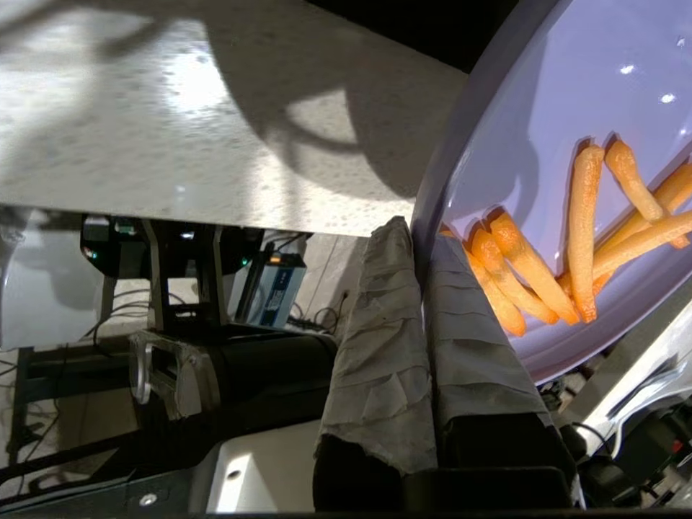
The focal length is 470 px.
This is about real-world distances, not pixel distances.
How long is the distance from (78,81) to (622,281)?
23.6cm

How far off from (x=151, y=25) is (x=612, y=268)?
0.195 meters

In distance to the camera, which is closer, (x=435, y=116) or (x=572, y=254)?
(x=572, y=254)

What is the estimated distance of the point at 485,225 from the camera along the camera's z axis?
0.516ft

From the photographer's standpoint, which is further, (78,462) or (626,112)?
(78,462)

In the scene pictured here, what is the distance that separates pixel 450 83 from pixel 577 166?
94mm

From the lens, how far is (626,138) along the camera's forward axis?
0.538ft

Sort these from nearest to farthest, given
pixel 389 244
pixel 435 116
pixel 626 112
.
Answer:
pixel 389 244, pixel 626 112, pixel 435 116

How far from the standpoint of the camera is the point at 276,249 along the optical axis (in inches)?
40.62

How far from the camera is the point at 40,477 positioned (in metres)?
0.345

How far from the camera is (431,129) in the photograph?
241 millimetres

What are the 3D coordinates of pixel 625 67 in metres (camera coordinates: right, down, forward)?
(0.087, -0.060, 0.142)

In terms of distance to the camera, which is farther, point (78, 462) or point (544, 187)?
point (78, 462)

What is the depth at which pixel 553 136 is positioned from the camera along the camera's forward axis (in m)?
0.146

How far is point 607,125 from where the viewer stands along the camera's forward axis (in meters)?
0.155

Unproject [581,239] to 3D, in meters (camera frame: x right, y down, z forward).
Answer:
(0.087, -0.007, 0.169)

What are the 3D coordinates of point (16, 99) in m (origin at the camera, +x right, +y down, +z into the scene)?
(-0.106, -0.052, 0.158)

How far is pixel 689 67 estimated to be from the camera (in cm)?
15.3

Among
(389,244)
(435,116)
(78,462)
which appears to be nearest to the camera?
(389,244)

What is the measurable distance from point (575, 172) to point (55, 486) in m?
0.385

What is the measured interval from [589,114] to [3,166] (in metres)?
0.196

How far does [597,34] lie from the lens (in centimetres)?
12.8
